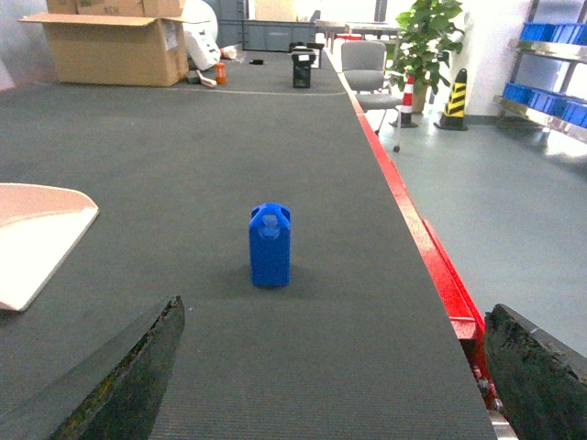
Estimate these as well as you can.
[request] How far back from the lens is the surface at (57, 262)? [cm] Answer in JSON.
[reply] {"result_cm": 45.3}
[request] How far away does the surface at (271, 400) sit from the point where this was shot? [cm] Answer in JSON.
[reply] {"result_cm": 31.0}
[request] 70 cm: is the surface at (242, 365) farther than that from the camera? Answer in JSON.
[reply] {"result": false}
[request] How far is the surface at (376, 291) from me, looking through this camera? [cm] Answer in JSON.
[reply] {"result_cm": 43.5}
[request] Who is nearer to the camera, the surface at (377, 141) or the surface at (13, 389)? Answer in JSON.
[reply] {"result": "surface at (13, 389)"}
